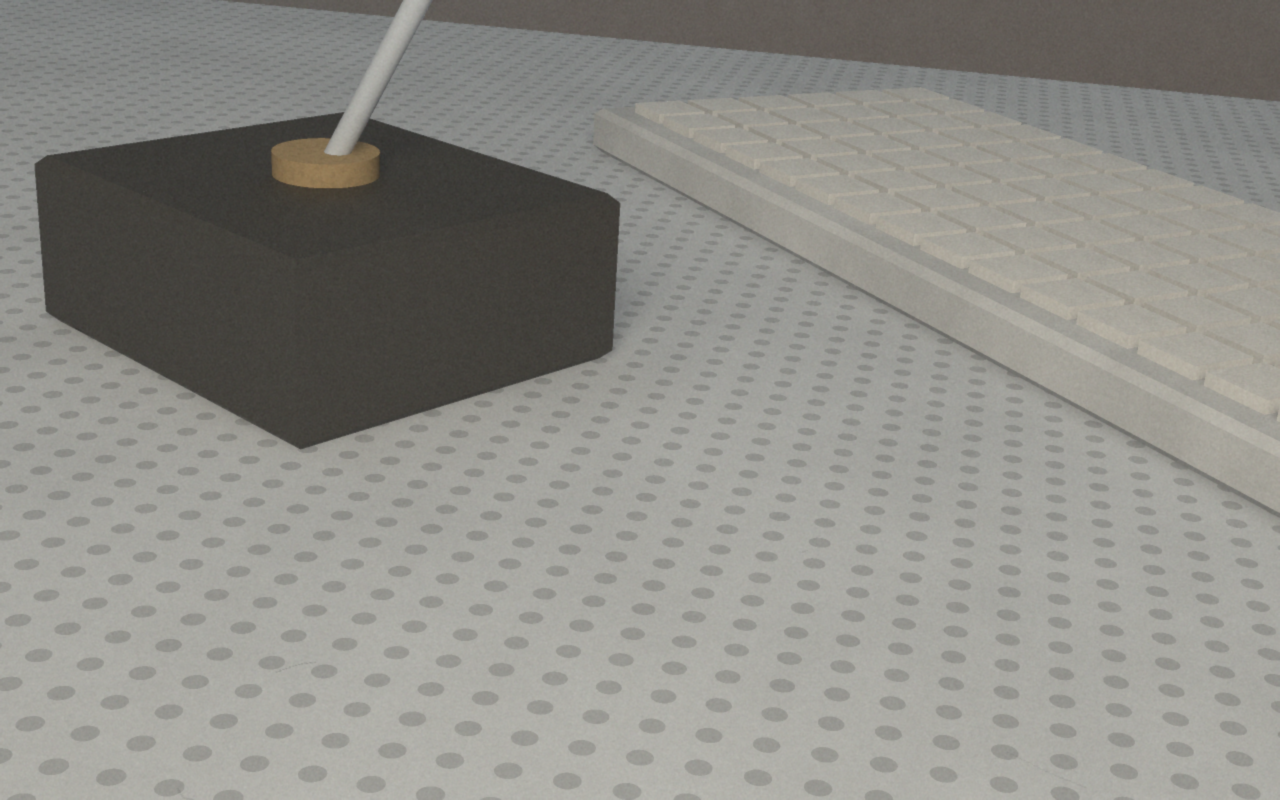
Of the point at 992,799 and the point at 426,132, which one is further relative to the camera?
the point at 426,132

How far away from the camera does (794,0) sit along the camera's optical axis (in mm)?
3111

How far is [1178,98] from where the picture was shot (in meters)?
0.684

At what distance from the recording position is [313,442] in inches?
12.62

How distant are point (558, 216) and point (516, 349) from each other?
29 mm

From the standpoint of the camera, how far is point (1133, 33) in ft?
9.676

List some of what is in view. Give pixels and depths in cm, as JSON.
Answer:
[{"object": "keyboard", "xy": [1008, 252], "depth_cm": 40.9}]

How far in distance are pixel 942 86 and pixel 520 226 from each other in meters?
0.378

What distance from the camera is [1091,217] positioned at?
1.458 ft

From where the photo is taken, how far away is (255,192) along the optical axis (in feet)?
1.134

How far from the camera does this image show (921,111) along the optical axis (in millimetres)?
552

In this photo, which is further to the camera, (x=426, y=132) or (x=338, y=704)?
(x=426, y=132)

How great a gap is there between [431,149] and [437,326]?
0.068 meters

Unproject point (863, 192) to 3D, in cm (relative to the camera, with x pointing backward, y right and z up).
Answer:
(-45.4, 5.9, 5.5)

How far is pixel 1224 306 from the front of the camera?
1.242 ft

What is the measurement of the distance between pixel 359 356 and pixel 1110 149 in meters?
0.355

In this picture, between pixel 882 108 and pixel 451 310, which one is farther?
pixel 882 108

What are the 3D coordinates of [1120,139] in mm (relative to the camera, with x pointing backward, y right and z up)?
(-608, 171, 93)
